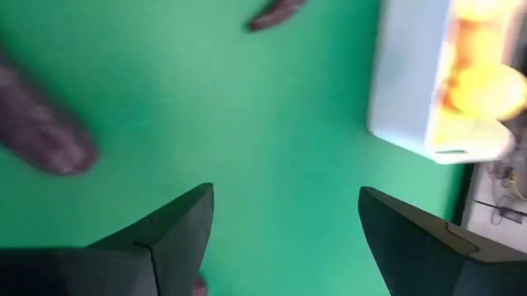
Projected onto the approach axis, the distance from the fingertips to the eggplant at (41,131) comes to 5.5 centimeters.
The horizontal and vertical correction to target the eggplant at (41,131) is 14.5 centimeters left and 1.1 centimeters up.
